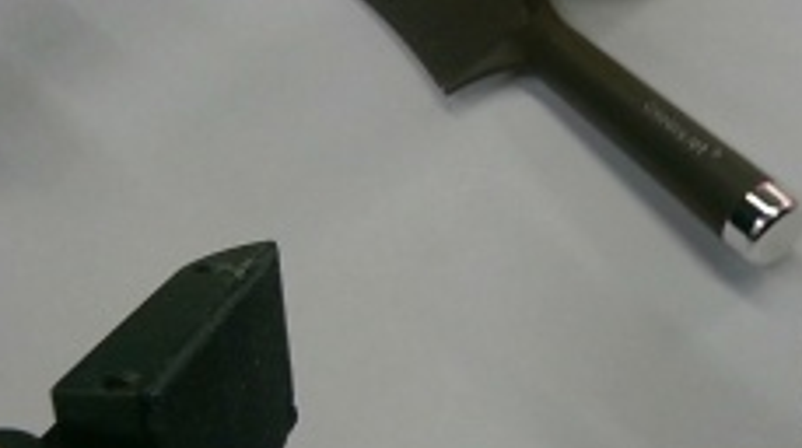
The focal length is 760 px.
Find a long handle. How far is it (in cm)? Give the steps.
Location: (733, 197)
Opposite edges: (642, 162), (682, 114)
Span in pixels = √((682 − 642)² + (162 − 114)²) = 62 px
True span ≈ 1.6 cm
Depth = focal length × true span / span in pixels = 760 × 1.6 / 62 = 19.6 cm
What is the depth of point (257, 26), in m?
0.299
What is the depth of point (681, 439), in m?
0.174
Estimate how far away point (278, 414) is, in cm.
9.9
